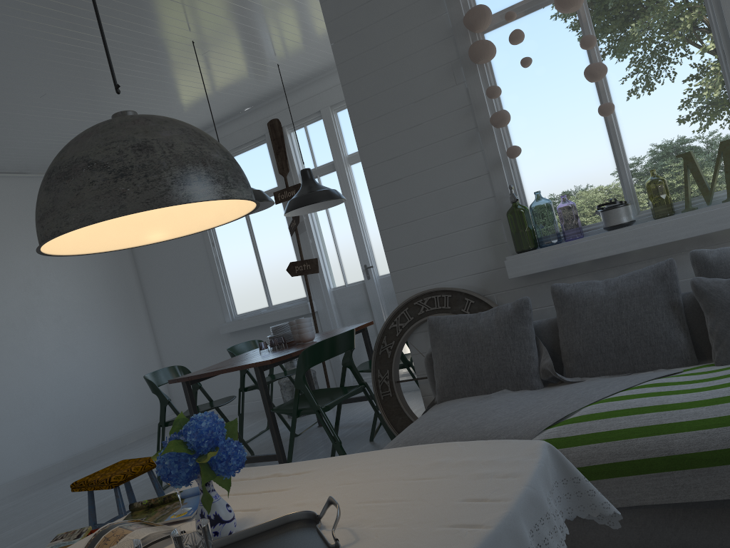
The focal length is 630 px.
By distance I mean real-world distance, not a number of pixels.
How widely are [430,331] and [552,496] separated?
193 cm

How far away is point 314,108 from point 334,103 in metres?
0.27

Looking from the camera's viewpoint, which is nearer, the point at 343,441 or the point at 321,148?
the point at 343,441

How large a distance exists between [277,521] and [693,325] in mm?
2313

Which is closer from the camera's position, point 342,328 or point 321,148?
point 342,328

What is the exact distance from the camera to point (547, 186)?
3853 mm

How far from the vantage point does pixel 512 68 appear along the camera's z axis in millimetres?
3861

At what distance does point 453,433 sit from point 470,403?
380mm

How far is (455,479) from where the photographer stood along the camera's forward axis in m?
1.73

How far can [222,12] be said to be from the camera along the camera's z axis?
508 centimetres

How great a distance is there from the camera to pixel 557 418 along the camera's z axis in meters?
2.69

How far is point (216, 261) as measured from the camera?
27.3 feet

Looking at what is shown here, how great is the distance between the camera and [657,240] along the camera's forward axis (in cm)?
338

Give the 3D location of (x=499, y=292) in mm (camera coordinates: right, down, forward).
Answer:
(855, 43, 4023)

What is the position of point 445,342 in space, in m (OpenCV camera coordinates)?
(0.45, 0.32, 3.58)

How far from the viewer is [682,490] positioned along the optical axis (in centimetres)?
226

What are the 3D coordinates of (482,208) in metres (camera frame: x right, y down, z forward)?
(0.75, -0.49, 4.00)

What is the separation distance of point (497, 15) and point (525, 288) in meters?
1.68

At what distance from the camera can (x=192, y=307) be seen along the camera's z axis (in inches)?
340

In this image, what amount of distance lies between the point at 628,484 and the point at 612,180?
1.94 m

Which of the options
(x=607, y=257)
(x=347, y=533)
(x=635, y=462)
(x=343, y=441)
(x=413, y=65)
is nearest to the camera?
(x=347, y=533)

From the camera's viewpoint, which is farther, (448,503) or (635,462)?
(635,462)

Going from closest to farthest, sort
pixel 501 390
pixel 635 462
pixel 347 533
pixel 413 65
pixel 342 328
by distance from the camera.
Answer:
pixel 347 533
pixel 635 462
pixel 501 390
pixel 413 65
pixel 342 328
